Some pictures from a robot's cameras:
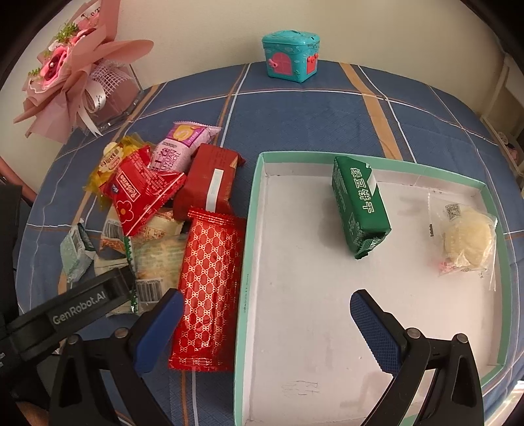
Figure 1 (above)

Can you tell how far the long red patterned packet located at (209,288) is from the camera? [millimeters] 133 mm
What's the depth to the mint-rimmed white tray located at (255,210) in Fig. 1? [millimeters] 151 mm
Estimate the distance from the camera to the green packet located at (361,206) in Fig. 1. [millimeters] 121 mm
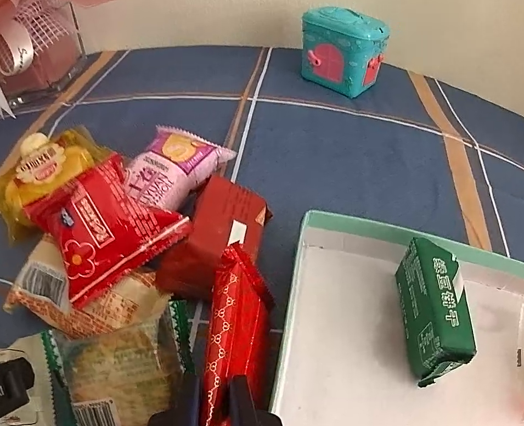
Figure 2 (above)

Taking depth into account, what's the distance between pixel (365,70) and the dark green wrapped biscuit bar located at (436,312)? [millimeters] 272 mm
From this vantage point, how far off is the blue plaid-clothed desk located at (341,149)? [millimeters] 281 mm
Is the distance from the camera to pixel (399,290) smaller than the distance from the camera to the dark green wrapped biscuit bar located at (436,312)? no
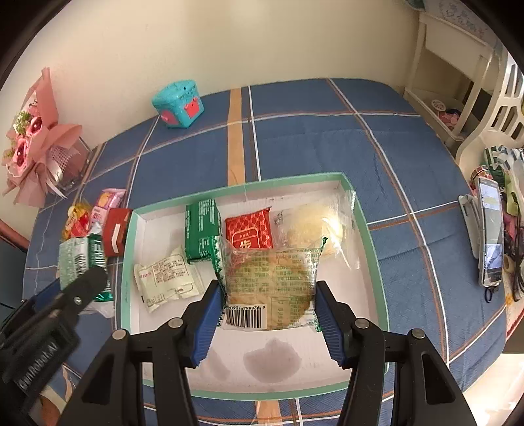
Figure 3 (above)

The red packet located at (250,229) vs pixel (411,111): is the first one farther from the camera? no
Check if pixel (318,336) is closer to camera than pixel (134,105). yes
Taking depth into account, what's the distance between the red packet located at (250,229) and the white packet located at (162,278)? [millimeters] 118 mm
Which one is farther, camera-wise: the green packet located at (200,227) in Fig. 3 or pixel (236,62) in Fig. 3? pixel (236,62) in Fig. 3
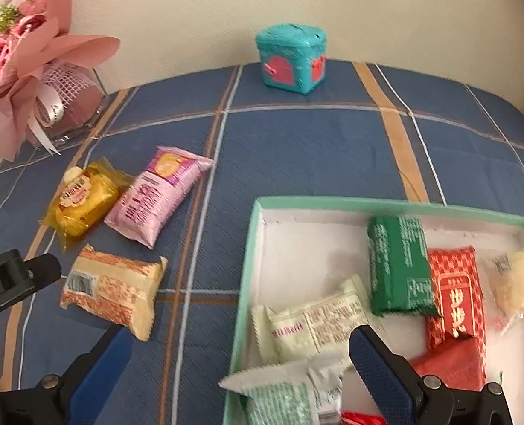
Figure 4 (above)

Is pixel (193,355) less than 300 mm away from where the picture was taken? yes
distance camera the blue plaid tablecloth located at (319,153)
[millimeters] 259 mm
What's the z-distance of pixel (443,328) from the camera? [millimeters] 141 mm
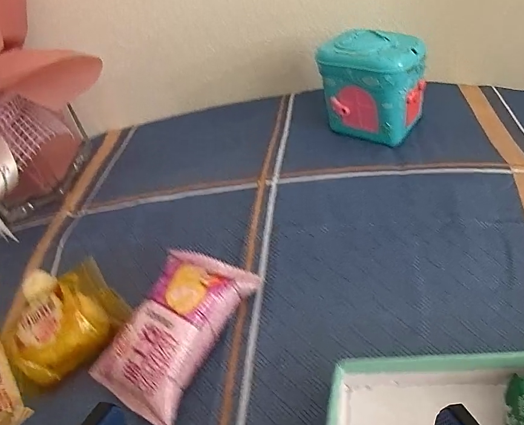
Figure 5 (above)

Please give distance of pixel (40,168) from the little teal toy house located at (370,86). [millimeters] 346 mm
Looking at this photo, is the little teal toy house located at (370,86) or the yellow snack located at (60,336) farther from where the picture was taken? the little teal toy house
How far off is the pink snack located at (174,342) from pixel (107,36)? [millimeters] 371 mm
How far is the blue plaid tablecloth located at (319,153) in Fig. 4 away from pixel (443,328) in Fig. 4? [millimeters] 195 mm
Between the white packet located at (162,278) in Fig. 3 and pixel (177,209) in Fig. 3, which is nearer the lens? the white packet located at (162,278) in Fig. 3
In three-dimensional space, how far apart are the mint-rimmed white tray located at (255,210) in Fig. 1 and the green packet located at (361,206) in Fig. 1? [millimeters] 76 mm
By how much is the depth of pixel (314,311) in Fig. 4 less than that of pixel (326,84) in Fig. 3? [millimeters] 210 mm
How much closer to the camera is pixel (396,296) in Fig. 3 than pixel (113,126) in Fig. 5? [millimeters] 279 mm
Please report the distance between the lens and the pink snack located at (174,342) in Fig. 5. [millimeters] 184 mm
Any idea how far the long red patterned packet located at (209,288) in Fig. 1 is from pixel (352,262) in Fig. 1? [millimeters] 111 mm
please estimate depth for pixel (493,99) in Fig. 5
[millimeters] 339 mm
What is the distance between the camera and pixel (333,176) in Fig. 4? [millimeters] 241 mm
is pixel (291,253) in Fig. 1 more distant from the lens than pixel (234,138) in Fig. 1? no
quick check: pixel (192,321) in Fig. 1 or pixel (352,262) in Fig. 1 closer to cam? pixel (192,321) in Fig. 1
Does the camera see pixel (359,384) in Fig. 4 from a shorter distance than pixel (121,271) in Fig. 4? yes
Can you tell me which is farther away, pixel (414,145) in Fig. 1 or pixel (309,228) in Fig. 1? pixel (414,145) in Fig. 1
